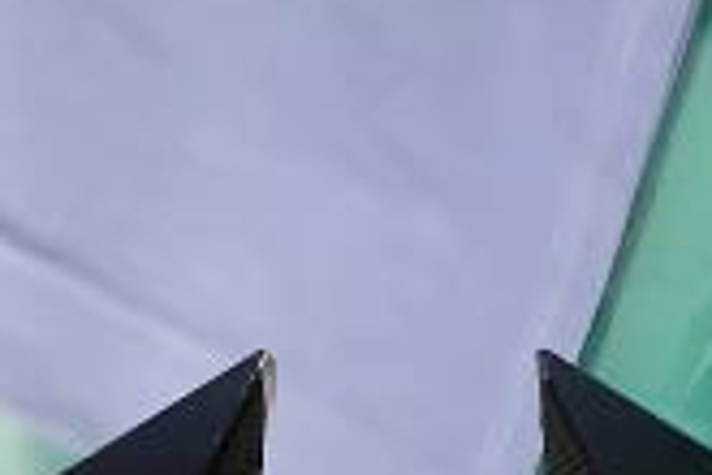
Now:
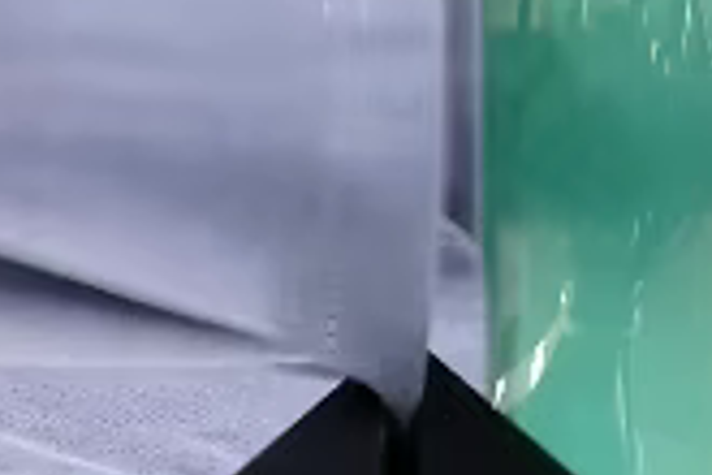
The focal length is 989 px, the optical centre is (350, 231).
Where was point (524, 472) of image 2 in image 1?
on the gripper
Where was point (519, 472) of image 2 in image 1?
on the gripper
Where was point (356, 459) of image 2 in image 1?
on the gripper
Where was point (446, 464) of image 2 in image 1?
on the gripper
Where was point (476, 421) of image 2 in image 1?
on the gripper
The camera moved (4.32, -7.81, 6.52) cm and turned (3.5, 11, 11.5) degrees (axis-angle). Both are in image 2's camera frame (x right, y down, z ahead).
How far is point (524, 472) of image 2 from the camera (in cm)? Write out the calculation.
In image 1: it moves with the camera, so can't triangulate
Estimated depth ≈ 12.0 cm
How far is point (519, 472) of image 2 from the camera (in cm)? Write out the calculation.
In image 1: it moves with the camera, so can't triangulate
Estimated depth ≈ 12.0 cm
